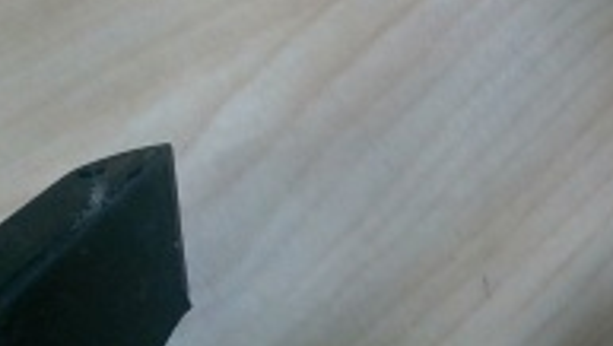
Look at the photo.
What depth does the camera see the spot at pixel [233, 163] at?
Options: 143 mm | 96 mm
143 mm
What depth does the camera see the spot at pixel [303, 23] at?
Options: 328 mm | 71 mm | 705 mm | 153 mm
153 mm
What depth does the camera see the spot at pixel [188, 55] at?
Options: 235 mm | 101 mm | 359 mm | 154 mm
154 mm
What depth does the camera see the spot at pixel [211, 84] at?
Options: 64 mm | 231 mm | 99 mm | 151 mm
151 mm
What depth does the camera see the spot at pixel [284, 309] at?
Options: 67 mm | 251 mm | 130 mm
130 mm
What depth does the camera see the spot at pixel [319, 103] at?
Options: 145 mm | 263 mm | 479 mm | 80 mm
145 mm
